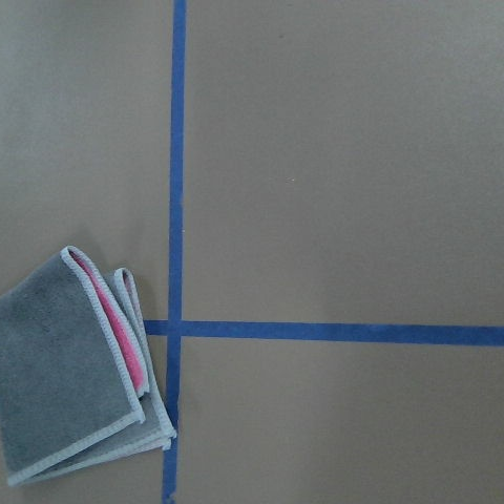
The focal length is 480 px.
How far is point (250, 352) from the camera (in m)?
0.299
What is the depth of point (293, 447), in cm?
28.2
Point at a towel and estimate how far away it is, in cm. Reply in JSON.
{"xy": [64, 349], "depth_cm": 32.9}
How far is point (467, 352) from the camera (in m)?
0.254
